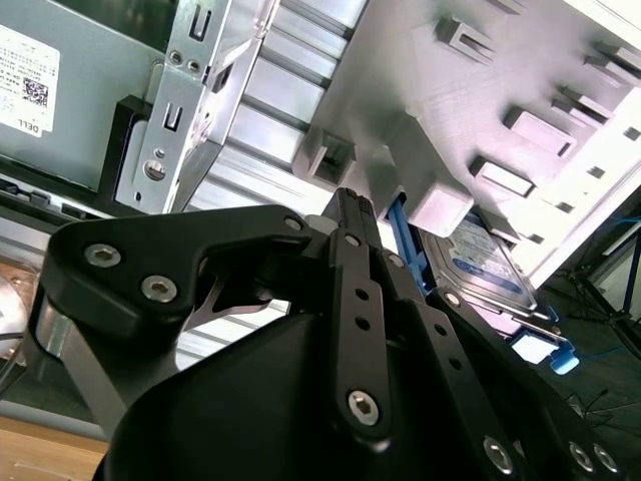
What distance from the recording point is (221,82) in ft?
0.914

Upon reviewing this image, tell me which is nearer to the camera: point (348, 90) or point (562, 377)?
point (348, 90)

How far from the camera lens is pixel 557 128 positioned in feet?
1.034

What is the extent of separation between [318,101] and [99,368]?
292mm

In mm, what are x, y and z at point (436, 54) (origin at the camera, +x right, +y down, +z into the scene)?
(89, -139, 299)

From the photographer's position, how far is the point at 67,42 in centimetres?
15.9

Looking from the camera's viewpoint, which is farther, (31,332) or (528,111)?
(528,111)

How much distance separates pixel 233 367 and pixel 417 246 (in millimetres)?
218

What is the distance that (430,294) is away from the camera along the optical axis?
121mm

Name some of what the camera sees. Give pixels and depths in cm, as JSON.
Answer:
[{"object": "disk", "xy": [481, 265], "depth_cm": 27.7}]

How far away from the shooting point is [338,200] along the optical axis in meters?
0.155

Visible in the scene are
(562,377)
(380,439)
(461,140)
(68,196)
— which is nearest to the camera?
(380,439)

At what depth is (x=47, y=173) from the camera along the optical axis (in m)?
0.189

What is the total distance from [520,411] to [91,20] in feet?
0.647

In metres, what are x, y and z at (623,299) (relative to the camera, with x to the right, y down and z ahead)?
(1.005, 0.201, 1.296)

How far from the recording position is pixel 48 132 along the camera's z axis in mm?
179

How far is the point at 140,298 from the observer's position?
7.0cm

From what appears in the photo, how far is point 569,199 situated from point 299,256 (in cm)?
35.5
